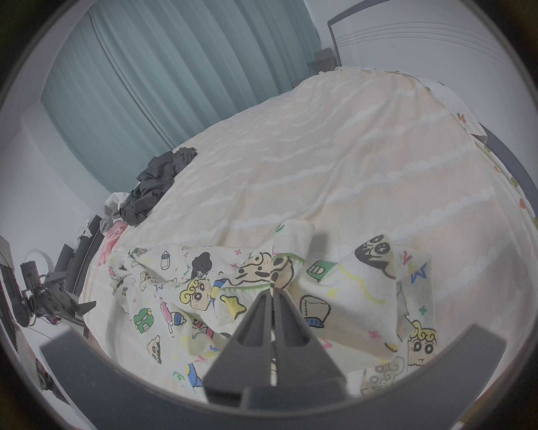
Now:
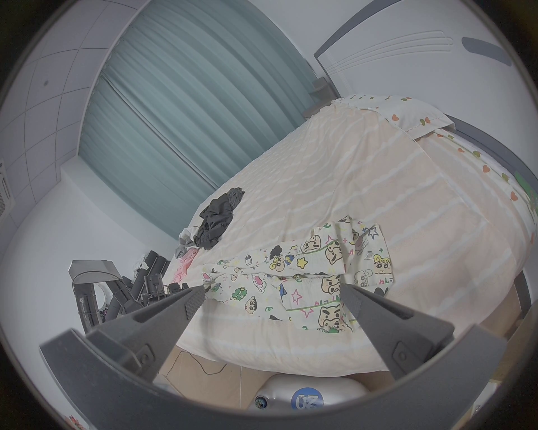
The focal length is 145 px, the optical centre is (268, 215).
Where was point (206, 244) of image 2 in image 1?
[130, 219]
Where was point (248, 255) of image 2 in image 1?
[166, 252]
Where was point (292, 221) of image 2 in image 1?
[247, 205]
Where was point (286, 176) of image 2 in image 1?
[254, 137]
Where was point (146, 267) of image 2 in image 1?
[90, 235]
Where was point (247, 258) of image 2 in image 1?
[164, 257]
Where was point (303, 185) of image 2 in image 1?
[277, 149]
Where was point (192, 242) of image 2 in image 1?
[118, 213]
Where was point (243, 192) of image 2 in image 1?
[195, 154]
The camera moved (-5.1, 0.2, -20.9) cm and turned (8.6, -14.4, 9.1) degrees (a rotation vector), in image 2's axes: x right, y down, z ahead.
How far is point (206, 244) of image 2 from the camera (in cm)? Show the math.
Same point in image 1: (130, 219)
Lens distortion: too large to triangulate
Estimated depth ≈ 72.0 cm
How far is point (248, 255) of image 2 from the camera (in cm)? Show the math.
Same point in image 1: (166, 252)
Lens distortion: too large to triangulate
Estimated depth ≈ 47.8 cm
